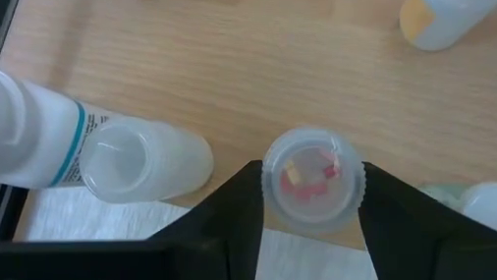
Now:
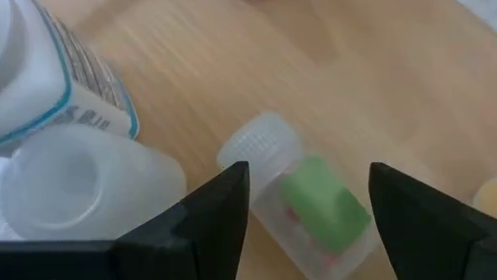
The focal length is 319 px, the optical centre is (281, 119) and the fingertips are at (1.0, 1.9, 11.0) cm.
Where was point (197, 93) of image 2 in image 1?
[167, 80]
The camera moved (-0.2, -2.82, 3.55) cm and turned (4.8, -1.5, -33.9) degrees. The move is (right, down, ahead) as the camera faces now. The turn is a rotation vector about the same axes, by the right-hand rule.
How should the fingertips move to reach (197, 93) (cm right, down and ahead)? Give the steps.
In image 1: (167, 80)
Lens distortion: small
With the camera's turn undone = (167, 80) rotated by (-4.8, 1.5, 33.9) degrees = (210, 52)
Shift in y = 52 - 93 = -41 px
Pixels from centre = 52 - 119 = -67 px
Depth = (focal length × move down - pixels from centre × move ahead) / shift = (319 × (-2.82) - (-67) × 3.55) / (-41) = (-899.58 - (-237.85)) / (-41) = -661.73 / (-41) = 16.1 cm
Right of the camera = (x - centre x) × depth / focal length = (197 - 281) × 16.1 / 319 = -4.2 cm
Down from the camera = (y - centre y) × depth / focal length = (93 - 119) × 16.1 / 319 = -1.3 cm
Offset = (right, down, depth) - fingertips = (-4.2, -1.3, 16.1) - (1.0, 1.9, 11.0) = (-5.2, -3.2, 5.1) cm
Between the fingers? no
